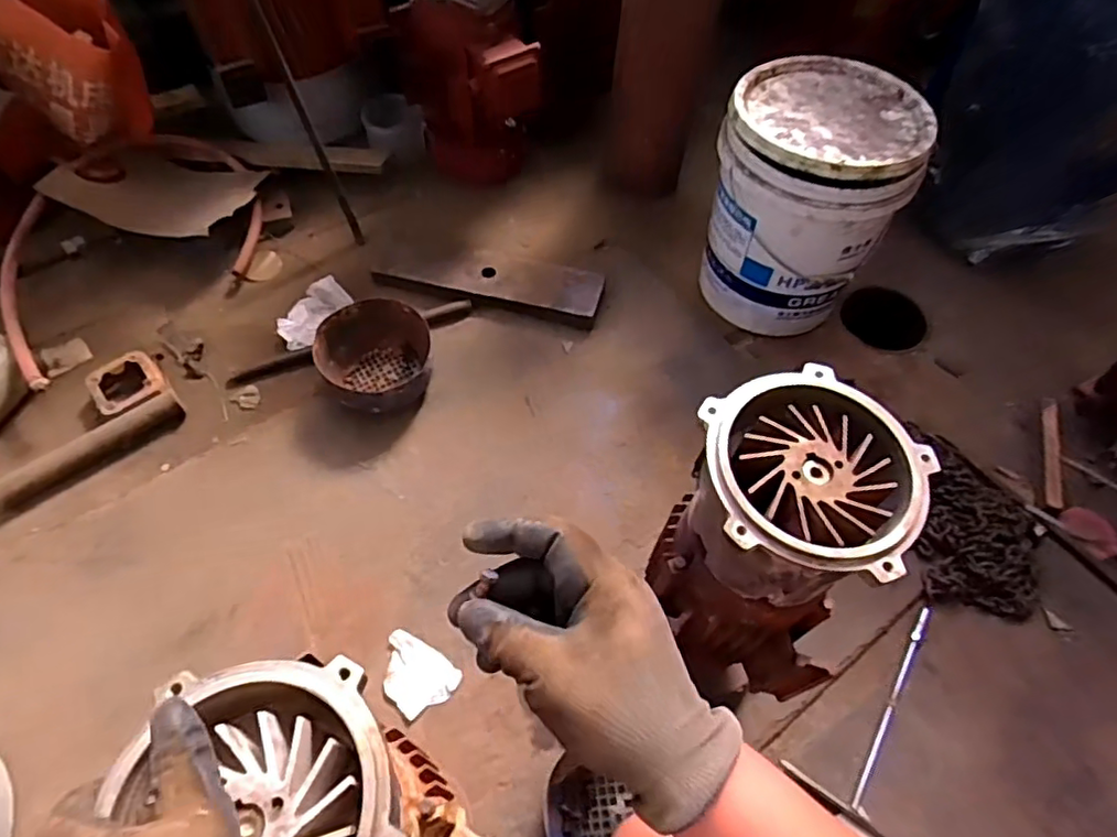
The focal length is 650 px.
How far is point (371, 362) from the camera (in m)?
0.966
